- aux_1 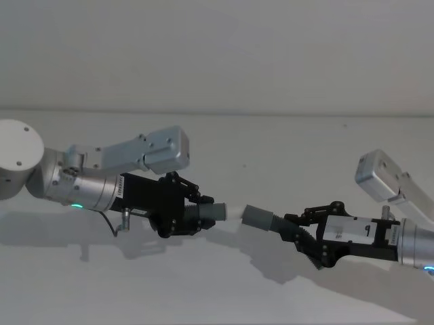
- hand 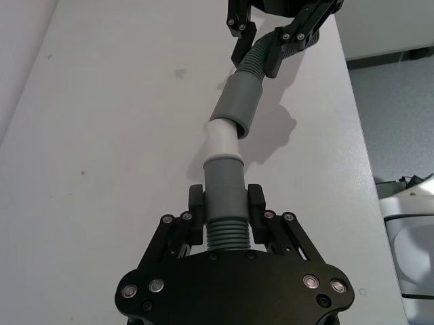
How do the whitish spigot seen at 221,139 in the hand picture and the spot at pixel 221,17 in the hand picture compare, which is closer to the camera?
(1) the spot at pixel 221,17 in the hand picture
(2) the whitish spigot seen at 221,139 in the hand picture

(2)

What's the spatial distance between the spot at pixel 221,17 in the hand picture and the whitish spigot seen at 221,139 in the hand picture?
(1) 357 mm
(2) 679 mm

(1)

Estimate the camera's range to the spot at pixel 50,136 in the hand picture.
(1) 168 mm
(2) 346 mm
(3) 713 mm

(2)

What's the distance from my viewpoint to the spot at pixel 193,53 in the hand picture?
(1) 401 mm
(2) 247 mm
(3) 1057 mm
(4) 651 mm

(1)

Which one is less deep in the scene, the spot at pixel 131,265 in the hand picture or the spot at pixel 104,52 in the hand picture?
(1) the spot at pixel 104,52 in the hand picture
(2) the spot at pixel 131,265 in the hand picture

(2)

